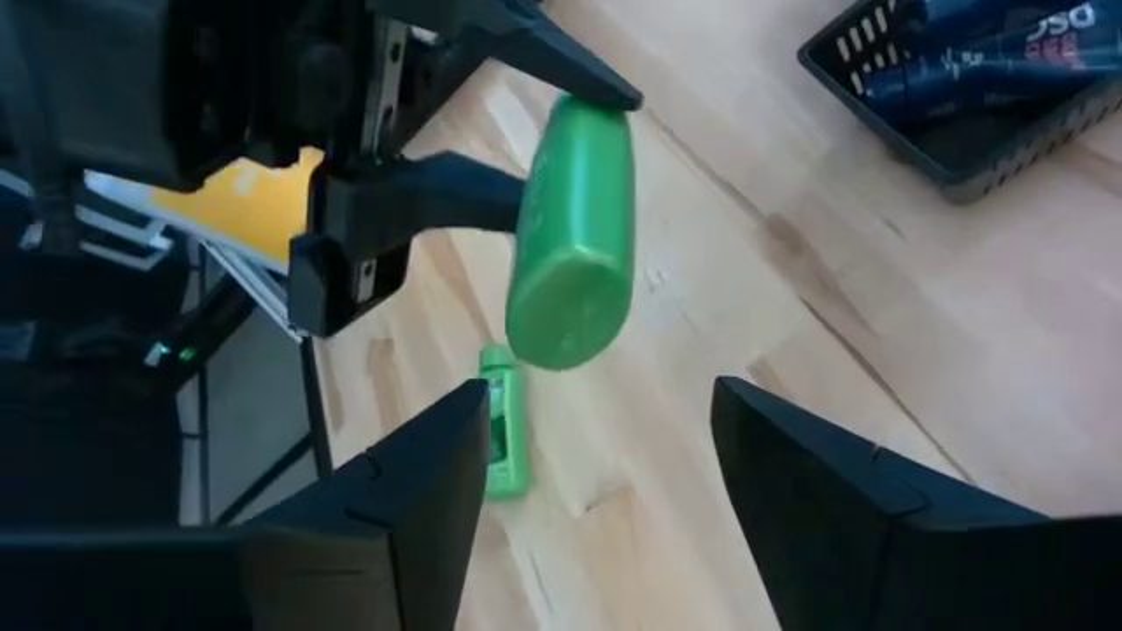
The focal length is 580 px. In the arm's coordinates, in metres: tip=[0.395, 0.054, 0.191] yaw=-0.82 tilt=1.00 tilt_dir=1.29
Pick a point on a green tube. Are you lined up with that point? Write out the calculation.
Green tube: at (574, 251)
Going straight down, the gripper lands at: (862, 510)
Error right in the picture ≈ -0.003 m
Error up in the picture ≈ 0.033 m
Picture right, in the arm's axes = (cos(yaw), sin(yaw)) = (cos(-0.82), sin(-0.82)) = (0.682, -0.731)
Picture up, in the arm's axes = (-sin(yaw), cos(yaw)) = (0.731, 0.682)
Move = error right · picture right + error up · picture up = -0.003 · (0.682, -0.731) + 0.033 · (0.731, 0.682) = (0.022, 0.025) m
Target = tip + move = (0.395, 0.054) + (0.022, 0.025) = (0.417, 0.079) m
Length of the move = √(0.022² + 0.025²) = 0.033 m
Lined up (within 0.02 m)? 0.033 ≥ 0.02, so no
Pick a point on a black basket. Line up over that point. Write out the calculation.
Black basket: at (956, 151)
Going straight down, the gripper lands at: (862, 510)
Error right in the picture ≈ 0.076 m
Error up in the picture ≈ 0.160 m
Picture right, in the arm's axes = (cos(yaw), sin(yaw)) = (cos(-0.82), sin(-0.82)) = (0.682, -0.731)
Picture up, in the arm's axes = (-sin(yaw), cos(yaw)) = (0.731, 0.682)
Move = error right · picture right + error up · picture up = 0.076 · (0.682, -0.731) + 0.160 · (0.731, 0.682) = (0.169, 0.054) m
Target = tip + move = (0.395, 0.054) + (0.169, 0.054) = (0.564, 0.108) m
Length of the move = √(0.169² + 0.054²) = 0.177 m
Already lined up (within 0.02 m)? 0.177 ≥ 0.02, so no
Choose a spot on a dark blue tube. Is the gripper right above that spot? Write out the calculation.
Dark blue tube: at (1042, 62)
Going straight down, the gripper lands at: (862, 510)
Error right in the picture ≈ 0.113 m
Error up in the picture ≈ 0.174 m
Picture right, in the arm's axes = (cos(yaw), sin(yaw)) = (cos(-0.82), sin(-0.82)) = (0.682, -0.731)
Picture up, in the arm's axes = (-sin(yaw), cos(yaw)) = (0.731, 0.682)
Move = error right · picture right + error up · picture up = 0.113 · (0.682, -0.731) + 0.174 · (0.731, 0.682) = (0.204, 0.036) m
Target = tip + move = (0.395, 0.054) + (0.204, 0.036) = (0.599, 0.090) m
Length of the move = √(0.204² + 0.036²) = 0.207 m
Lined up (within 0.02 m)? 0.207 ≥ 0.02, so no
